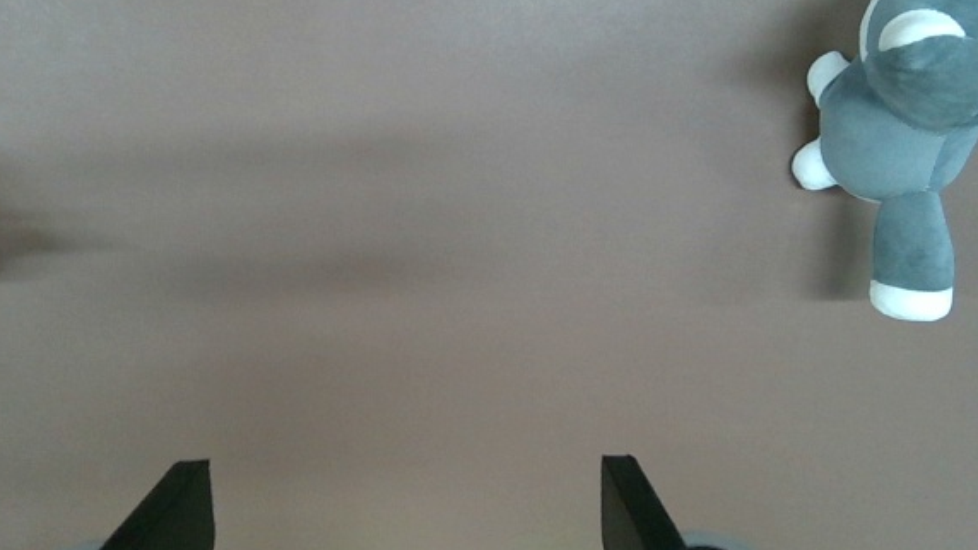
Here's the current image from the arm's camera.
**Question:** left or right of the jaws: the toy located at [903, 110]
**Answer:** right

**Question:** how about the toy located at [903, 110], up or down from the gripper's centerline in the gripper cam?
**Answer:** up

**Question:** How far must I push the gripper forward so the fingertips line up with the toy located at [903, 110]? Measure in centimetres. Digits only.
**Answer:** 27.7

